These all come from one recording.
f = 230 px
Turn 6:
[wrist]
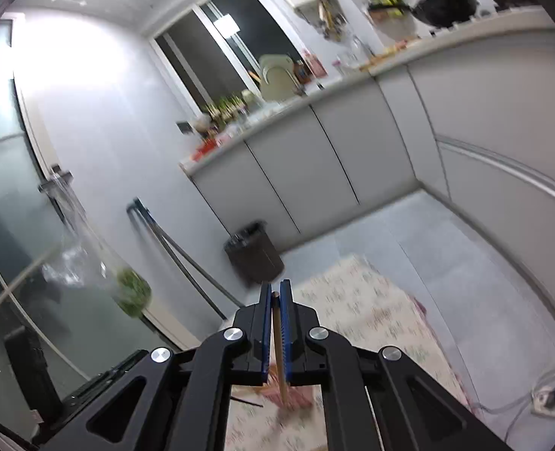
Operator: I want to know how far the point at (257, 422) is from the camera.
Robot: approximately 374 millimetres
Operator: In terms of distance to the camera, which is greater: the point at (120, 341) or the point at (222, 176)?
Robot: the point at (222, 176)
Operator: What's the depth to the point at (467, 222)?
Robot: approximately 813 millimetres
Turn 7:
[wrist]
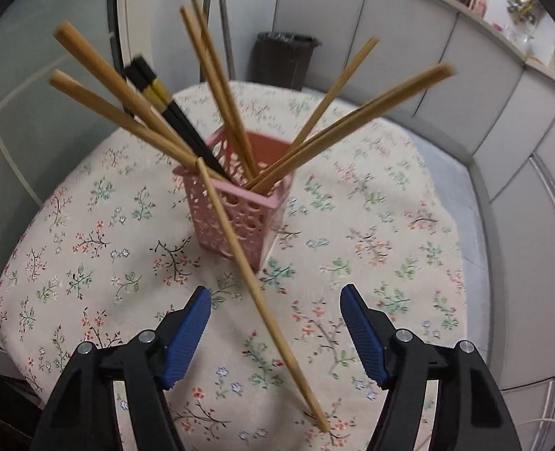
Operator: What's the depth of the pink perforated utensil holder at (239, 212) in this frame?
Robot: approximately 159 millimetres
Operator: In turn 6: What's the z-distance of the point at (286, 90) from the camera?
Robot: approximately 1417 millimetres
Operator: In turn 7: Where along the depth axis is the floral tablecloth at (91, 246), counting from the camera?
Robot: approximately 206 millimetres
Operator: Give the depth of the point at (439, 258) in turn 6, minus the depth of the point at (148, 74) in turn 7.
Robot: 679 millimetres
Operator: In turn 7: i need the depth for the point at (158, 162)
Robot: approximately 286 millimetres
